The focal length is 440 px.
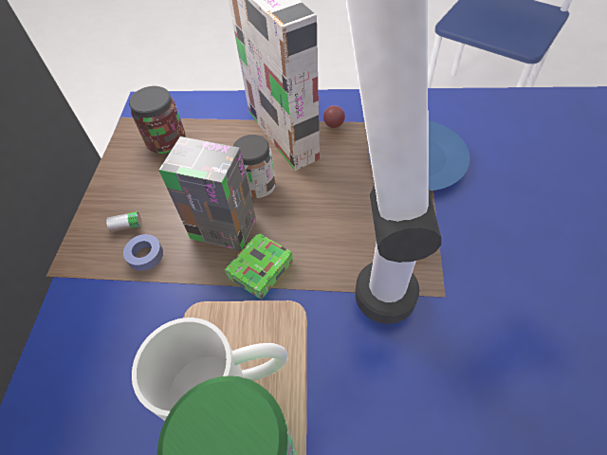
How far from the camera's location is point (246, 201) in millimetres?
687

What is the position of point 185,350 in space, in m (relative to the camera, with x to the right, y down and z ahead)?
(-0.092, 0.095, 0.343)

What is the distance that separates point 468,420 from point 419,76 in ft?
1.458

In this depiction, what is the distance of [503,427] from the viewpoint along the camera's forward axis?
1.814ft

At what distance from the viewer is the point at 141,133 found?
819 mm

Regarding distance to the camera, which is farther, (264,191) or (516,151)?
(516,151)

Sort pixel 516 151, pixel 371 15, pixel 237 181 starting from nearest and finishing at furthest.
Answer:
pixel 371 15 → pixel 237 181 → pixel 516 151

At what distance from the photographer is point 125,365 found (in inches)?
24.39

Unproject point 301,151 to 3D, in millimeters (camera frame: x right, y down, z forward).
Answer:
(-4, -136, 784)

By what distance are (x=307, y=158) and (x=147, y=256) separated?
32.7cm

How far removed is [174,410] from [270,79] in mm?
586

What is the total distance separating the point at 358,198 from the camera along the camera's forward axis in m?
0.771

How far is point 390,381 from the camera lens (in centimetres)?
59.1

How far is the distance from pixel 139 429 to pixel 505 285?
0.552 meters

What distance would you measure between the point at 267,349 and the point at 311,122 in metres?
0.515

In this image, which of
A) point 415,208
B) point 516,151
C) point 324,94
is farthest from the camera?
point 324,94

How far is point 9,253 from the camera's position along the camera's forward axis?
840mm

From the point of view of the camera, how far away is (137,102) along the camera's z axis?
78.5 centimetres

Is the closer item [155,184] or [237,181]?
[237,181]

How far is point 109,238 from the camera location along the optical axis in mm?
745

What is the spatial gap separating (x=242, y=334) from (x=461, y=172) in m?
0.552

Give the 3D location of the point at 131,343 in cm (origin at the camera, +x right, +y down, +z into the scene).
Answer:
(-24.9, 16.8, 63.8)
